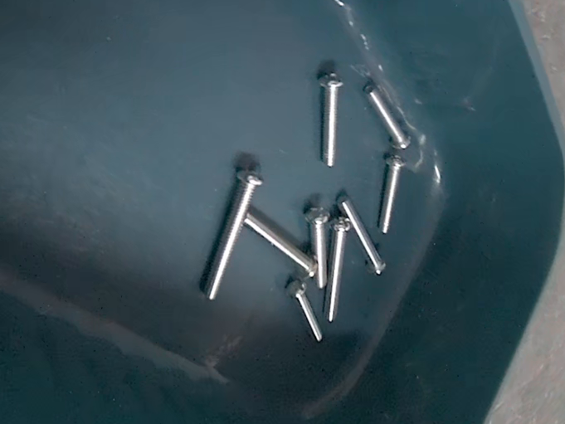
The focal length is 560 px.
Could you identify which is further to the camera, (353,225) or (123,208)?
(353,225)

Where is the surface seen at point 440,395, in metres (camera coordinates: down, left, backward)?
(0.072, -0.068, -0.241)

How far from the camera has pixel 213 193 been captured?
18.8cm

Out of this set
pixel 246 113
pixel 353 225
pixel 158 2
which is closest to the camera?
pixel 158 2

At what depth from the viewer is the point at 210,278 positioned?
0.195 meters

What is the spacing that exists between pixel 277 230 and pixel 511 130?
0.330ft

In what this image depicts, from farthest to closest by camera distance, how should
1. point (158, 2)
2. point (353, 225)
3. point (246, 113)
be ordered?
1. point (353, 225)
2. point (246, 113)
3. point (158, 2)

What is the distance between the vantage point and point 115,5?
15.0 centimetres

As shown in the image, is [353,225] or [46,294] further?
[353,225]

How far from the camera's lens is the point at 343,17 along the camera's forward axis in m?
0.198

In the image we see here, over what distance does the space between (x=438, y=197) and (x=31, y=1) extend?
0.198 metres

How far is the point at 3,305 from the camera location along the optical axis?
152 millimetres

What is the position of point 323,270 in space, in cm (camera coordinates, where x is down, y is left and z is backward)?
(2.2, -1.8, -23.2)

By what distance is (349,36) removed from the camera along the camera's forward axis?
0.668ft

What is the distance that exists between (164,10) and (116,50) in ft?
0.058

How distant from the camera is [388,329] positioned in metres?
0.266

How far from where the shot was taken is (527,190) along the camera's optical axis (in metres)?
0.240

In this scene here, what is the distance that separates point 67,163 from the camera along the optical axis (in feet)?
0.507

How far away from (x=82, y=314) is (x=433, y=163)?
0.166 metres

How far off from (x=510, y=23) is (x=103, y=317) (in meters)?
0.150

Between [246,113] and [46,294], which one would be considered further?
[246,113]

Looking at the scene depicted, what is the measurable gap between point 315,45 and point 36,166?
0.100 metres

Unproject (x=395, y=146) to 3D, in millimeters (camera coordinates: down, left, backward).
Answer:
(-28, -50, -240)
